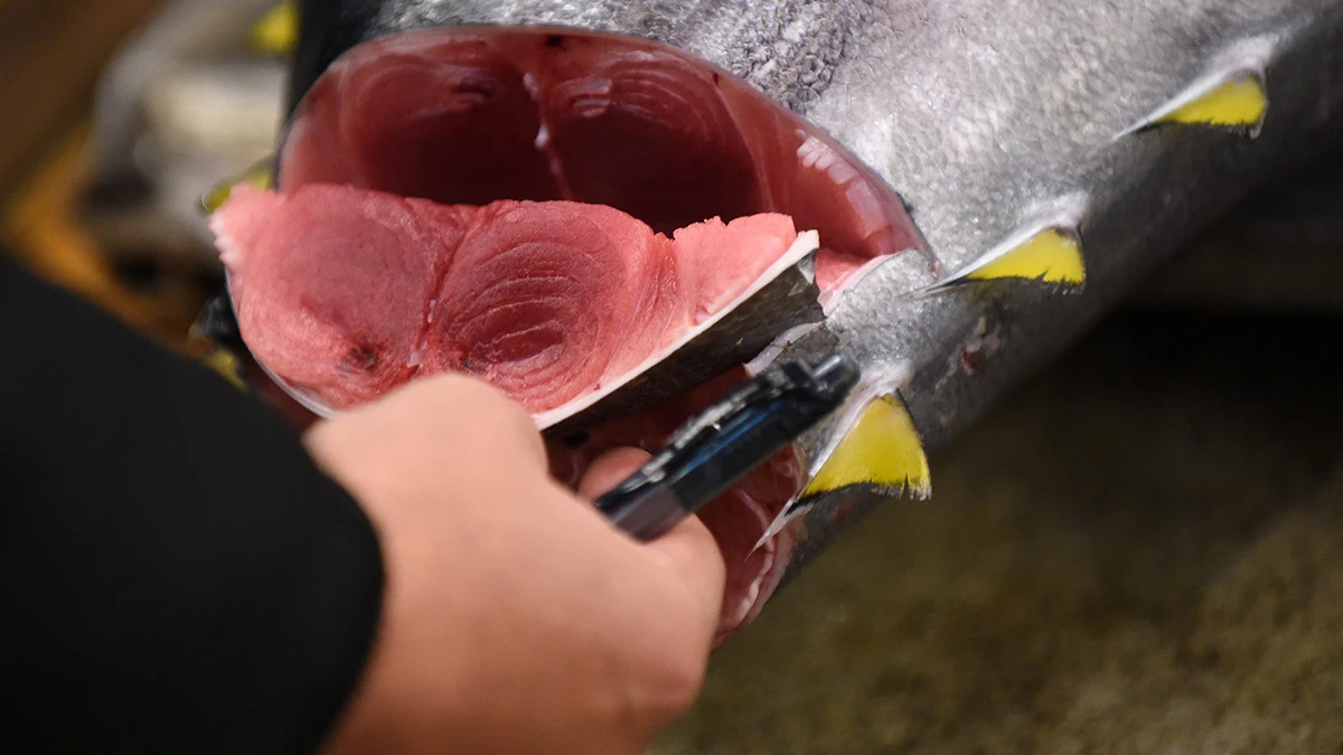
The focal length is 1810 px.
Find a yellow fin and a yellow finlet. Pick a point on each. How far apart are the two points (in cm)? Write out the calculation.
Yellow fin: pixel (877, 453), depth ~ 54.4 cm
Yellow finlet: pixel (1026, 261), depth ~ 57.0 cm
Offset in the image plane ~ 7.8 cm
Depth offset = 57.0 - 54.4 = 2.6 cm
Total distance = sqrt(offset in the image plane**2 + depth offset**2) = sqrt(7.8**2 + 2.6**2) = 8.2 cm
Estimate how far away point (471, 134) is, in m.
0.614
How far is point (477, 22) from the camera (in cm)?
58.6
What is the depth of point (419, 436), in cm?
46.2
